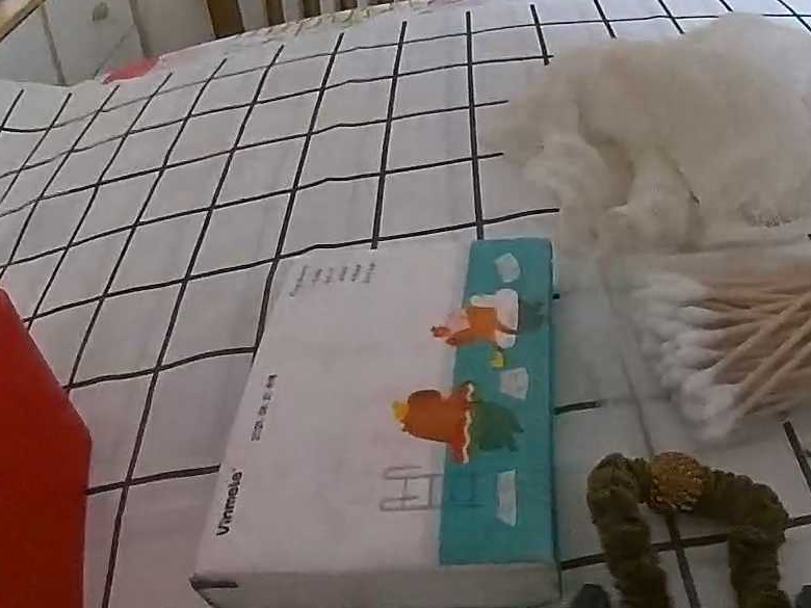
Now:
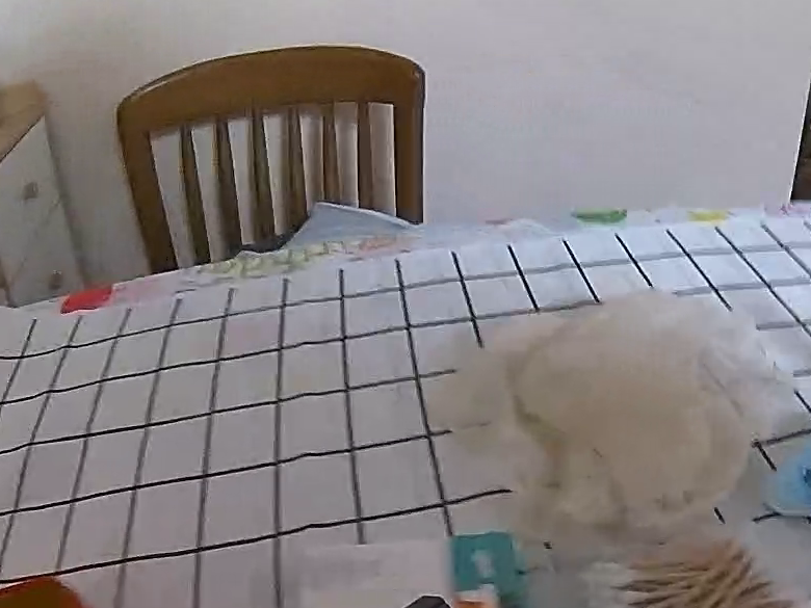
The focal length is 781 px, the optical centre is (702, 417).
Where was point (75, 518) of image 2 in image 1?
[65, 262]
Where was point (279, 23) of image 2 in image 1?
out of view
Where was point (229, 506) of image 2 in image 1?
[230, 235]
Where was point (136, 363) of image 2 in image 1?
[166, 114]
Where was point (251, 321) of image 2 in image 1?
[296, 68]
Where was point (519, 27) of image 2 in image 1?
out of view
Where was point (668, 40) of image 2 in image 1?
out of view
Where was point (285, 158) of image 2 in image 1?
out of view
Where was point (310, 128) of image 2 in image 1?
out of view
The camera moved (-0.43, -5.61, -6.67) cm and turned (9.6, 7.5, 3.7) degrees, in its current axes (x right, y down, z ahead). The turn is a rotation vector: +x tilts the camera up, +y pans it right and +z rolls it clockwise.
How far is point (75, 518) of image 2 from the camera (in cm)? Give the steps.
Same point in image 1: (65, 262)
Lens distortion: too large to triangulate
Estimated depth: about 27.7 cm
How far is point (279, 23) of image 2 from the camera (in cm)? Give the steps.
Same point in image 1: out of view, so can't triangulate
Estimated depth: about 86.7 cm
